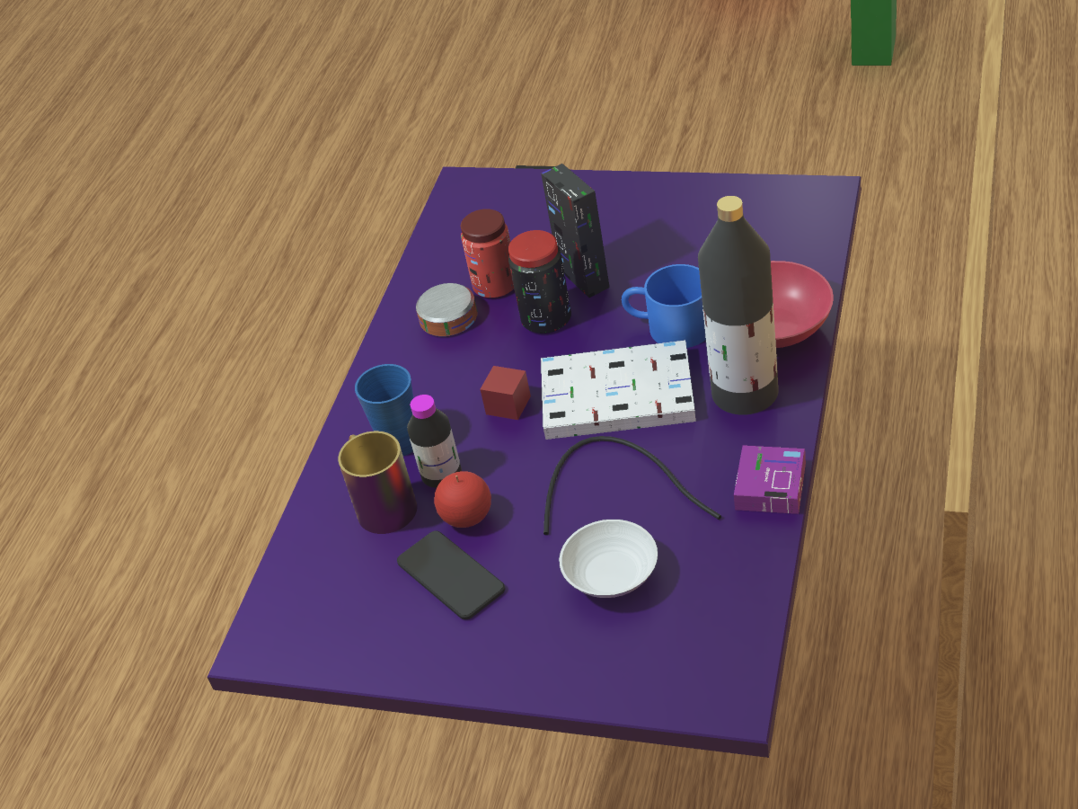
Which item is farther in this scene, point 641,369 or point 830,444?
point 830,444

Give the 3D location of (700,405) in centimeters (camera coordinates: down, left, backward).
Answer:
(0.2, -21.3, -210.5)

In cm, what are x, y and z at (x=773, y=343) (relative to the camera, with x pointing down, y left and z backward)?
(-7.7, -29.7, -202.8)

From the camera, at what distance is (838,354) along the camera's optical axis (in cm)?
339.6

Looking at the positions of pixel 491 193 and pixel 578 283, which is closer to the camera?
pixel 578 283

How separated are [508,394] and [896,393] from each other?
55.69 inches

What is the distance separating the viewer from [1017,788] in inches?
102.48

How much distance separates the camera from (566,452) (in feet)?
6.794

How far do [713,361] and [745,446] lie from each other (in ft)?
0.395

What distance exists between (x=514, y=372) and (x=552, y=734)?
922mm

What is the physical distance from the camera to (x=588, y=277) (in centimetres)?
227.2

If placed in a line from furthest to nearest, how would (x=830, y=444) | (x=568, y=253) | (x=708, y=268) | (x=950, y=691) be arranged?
1. (x=830, y=444)
2. (x=568, y=253)
3. (x=708, y=268)
4. (x=950, y=691)

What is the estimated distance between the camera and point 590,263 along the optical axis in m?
2.259

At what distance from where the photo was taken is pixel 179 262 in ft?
13.077

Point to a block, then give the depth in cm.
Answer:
(505,392), 211.0 cm

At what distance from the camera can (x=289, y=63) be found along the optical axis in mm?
4600

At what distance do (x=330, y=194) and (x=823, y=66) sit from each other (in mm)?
1331

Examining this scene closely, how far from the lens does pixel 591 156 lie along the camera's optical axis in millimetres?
4048

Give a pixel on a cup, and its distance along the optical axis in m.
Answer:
[387, 401], 2.037 m
